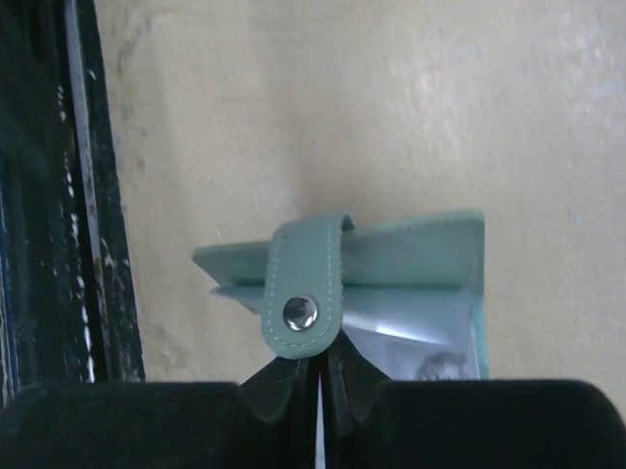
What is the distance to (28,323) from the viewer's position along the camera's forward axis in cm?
27.5

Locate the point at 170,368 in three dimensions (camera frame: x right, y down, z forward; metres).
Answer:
(-0.082, 0.077, 0.245)

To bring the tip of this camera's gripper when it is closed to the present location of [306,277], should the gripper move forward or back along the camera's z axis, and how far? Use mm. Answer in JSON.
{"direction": "back", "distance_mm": 34}

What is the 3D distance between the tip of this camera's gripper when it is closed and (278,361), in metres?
0.046

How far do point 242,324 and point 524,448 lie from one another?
8.31 inches

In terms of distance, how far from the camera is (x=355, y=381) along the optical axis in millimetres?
87

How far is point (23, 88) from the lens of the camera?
0.950 feet

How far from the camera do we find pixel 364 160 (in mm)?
214

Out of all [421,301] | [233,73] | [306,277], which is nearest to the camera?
[306,277]

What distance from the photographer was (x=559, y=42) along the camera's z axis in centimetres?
18.8

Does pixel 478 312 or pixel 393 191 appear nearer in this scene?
pixel 478 312

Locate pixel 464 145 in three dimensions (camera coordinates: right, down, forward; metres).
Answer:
(0.071, -0.042, 0.199)

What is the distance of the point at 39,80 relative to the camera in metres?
0.287

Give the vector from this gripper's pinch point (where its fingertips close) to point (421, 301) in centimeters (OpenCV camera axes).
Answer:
(4.1, -1.1, 2.3)

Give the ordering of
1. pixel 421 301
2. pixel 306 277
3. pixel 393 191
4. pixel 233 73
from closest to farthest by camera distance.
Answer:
pixel 306 277, pixel 421 301, pixel 393 191, pixel 233 73

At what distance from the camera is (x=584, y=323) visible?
17.8cm

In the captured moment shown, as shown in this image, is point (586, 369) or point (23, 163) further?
point (23, 163)

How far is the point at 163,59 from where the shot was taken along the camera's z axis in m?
0.259

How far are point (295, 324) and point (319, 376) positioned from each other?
13mm

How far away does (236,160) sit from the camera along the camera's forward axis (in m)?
0.238

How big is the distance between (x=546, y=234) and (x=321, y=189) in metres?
0.108

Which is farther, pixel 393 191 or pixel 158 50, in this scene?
pixel 158 50

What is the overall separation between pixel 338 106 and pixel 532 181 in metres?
0.101

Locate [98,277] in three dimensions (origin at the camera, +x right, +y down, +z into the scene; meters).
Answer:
(-0.134, 0.027, 0.267)

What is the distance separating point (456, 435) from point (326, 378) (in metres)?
0.065

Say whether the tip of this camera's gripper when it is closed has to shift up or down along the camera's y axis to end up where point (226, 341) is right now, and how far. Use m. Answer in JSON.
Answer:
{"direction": "down", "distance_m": 0.021}

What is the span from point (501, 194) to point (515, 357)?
7.4 centimetres
